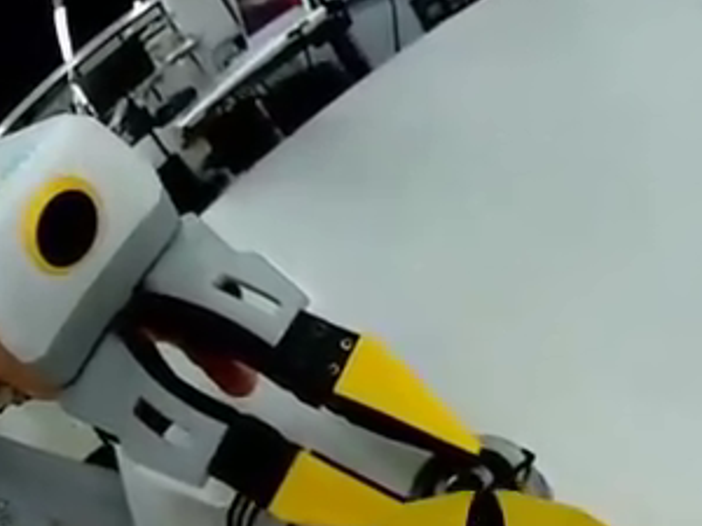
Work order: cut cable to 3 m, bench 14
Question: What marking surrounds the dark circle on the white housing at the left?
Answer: A yellow ring goes around the dark circle.

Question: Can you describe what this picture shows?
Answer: A gripper with a white and grey body and yellow fingers reaches over a plain white surface, with a cluttered room in the background.

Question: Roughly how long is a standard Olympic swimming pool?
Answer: It is 50 metres long.

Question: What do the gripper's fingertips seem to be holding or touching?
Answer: A shiny, rounded silver and black object

Question: Is the camera more than 30cm away from the point at (515,468)? (Y/N)
Answer: N

Question: How far is pixel (356,157) from where the picture was taken?
Answer: about 43.3cm

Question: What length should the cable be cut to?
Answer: 3 m

Question: I want to know how far pixel (380,279) is from the camera.
Answer: about 27.1cm

